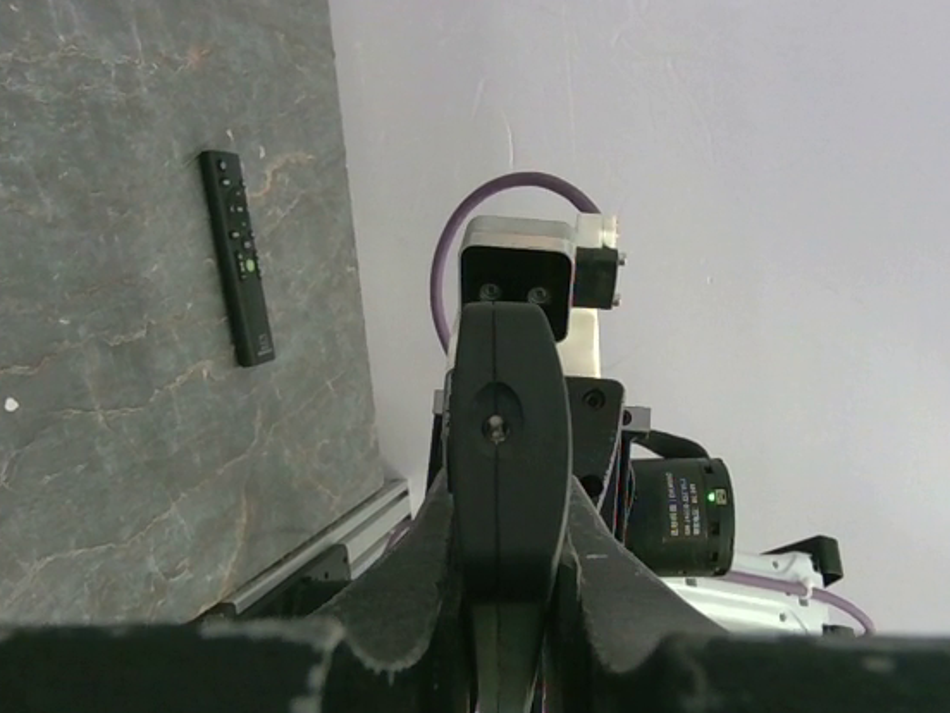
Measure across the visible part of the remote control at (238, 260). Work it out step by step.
True size: about 15.1 cm
Opposite edges: (217, 150), (258, 363)
Apparent size = sqrt((258 - 217)^2 + (363 - 150)^2) = 217 px
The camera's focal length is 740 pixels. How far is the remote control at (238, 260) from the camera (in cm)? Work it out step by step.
Distance from the camera = focal length * true size / apparent size = 740 * 15.1 / 217 = 51.5 cm
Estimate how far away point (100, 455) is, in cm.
39.4
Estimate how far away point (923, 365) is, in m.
0.768
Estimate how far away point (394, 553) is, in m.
0.103
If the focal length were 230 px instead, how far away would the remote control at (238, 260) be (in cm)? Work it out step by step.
Distance from the camera = focal length * true size / apparent size = 230 * 15.1 / 217 = 16.0 cm
